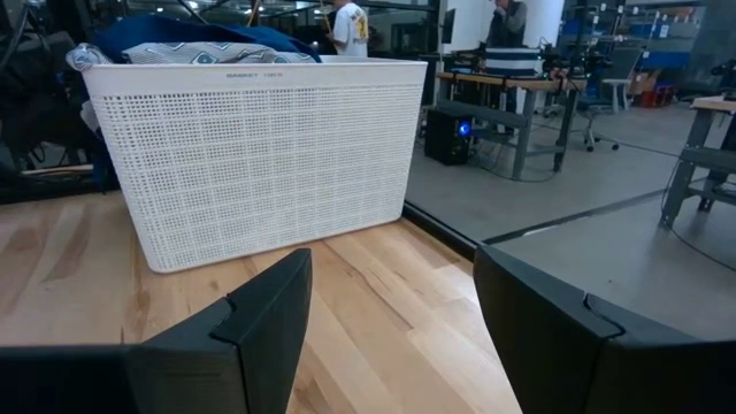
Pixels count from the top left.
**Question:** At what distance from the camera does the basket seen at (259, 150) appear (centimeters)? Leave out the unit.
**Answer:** 39.5

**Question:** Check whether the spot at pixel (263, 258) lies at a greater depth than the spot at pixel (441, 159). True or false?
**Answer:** false

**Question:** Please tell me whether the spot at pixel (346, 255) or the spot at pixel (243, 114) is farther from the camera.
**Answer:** spot at pixel (346, 255)

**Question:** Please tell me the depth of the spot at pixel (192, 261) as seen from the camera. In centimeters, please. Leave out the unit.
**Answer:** 41.6

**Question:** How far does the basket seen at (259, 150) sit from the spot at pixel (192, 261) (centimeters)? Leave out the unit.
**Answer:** 14.7

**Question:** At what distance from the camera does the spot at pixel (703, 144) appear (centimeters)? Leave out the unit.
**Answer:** 215.1

